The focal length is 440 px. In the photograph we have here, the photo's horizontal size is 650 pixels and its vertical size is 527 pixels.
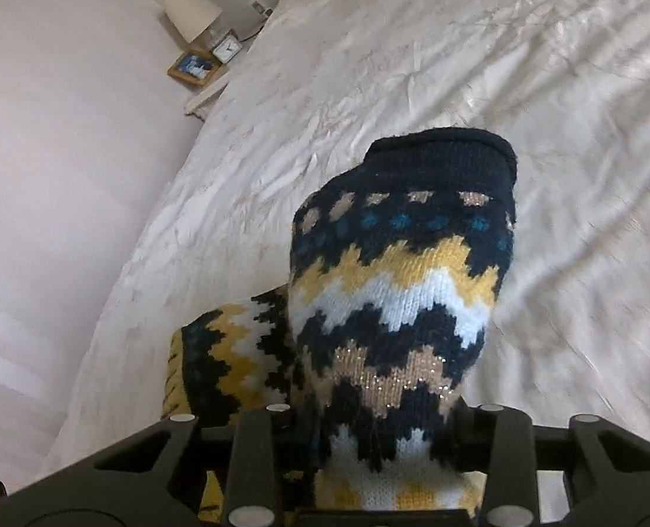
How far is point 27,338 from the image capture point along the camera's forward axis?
113.0cm

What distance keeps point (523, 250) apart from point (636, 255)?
81mm

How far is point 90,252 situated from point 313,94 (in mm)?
1059

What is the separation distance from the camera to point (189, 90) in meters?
1.706

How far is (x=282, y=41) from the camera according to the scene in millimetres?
968

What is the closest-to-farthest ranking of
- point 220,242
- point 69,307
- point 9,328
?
point 220,242 < point 9,328 < point 69,307

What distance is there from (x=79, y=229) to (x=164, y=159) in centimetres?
45.1

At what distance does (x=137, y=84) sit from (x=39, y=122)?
0.446 meters

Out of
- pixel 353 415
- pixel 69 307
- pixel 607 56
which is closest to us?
pixel 353 415

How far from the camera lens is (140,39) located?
1539 mm

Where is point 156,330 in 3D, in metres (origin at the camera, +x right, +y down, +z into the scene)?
(-0.233, 0.088, 0.566)

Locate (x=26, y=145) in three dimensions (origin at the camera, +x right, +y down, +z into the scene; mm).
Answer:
(-1010, -405, 1178)

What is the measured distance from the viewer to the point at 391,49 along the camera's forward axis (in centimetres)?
58.3

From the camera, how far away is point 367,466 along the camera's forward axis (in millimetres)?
94

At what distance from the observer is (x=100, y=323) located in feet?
2.251

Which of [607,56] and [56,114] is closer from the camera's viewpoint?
[607,56]

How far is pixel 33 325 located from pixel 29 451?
395mm

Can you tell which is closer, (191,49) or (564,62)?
(564,62)

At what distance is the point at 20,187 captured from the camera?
116.1cm

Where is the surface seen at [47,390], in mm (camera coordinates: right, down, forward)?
(-898, 376, 1145)

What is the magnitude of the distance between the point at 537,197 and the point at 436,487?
260 mm

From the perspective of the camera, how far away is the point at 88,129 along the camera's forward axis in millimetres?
1367

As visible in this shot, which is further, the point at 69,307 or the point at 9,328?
the point at 69,307
